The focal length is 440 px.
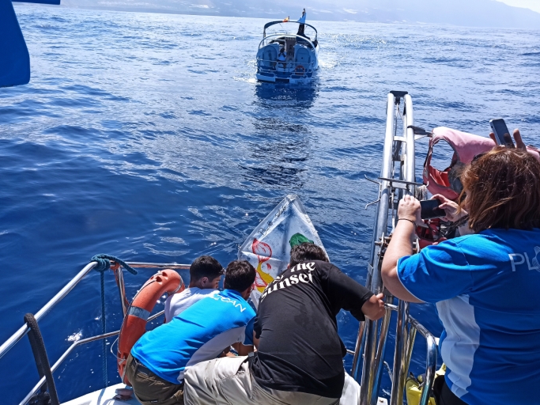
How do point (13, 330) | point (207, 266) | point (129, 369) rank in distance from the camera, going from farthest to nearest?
point (13, 330), point (207, 266), point (129, 369)

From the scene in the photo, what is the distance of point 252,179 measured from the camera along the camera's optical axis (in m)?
10.9

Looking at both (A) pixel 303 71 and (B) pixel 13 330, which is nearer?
(B) pixel 13 330

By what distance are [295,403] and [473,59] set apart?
39149 millimetres

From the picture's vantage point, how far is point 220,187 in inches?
402

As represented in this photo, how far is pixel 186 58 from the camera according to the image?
32.2 metres

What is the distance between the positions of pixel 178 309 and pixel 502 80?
29389 millimetres

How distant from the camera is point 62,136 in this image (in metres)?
13.1

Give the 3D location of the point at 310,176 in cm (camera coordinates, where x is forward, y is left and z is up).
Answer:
(1152, -106, 68)

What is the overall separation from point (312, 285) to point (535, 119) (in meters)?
19.4

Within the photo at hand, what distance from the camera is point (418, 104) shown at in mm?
20216

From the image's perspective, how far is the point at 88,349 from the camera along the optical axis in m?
5.12

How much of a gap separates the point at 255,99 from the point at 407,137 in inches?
729

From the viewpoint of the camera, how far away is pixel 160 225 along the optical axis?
839 cm

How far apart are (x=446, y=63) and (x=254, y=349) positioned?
35.8 m

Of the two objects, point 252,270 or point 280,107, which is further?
point 280,107

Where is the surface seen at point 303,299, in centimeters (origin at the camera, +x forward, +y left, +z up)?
(234, -18, -52)

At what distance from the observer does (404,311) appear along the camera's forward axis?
2213 millimetres

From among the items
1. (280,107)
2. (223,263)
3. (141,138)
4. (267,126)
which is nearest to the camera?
(223,263)

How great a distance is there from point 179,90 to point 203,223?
1461 cm

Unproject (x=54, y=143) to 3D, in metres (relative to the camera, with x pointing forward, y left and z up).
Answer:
(12.34, 6.07, 1.66)

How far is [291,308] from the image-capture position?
230cm

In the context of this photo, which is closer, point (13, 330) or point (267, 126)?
point (13, 330)
